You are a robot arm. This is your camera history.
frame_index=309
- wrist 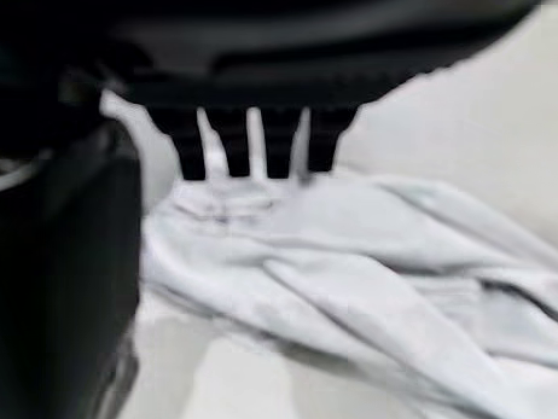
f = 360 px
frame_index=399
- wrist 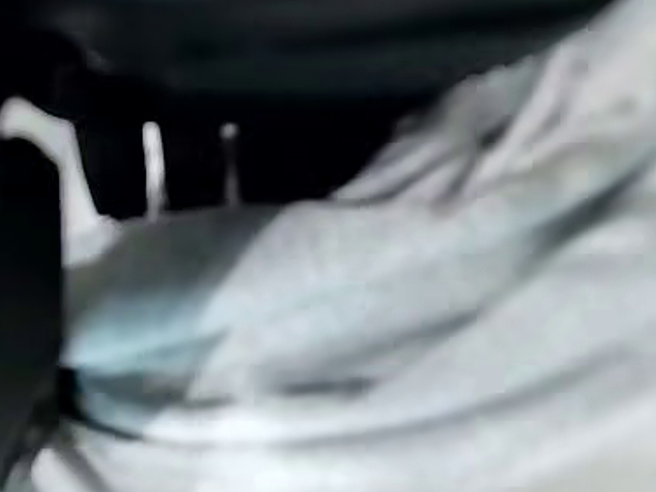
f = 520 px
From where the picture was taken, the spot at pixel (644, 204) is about 10.2 centimeters away.
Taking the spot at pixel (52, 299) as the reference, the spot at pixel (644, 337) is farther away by 3.6 centimeters.
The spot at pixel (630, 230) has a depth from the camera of 10.1 centimeters.
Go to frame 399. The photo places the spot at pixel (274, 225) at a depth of 8.8 centimeters.
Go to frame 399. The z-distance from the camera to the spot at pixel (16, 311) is 6.4 centimeters.
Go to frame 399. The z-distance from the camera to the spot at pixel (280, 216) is 8.9 centimeters.
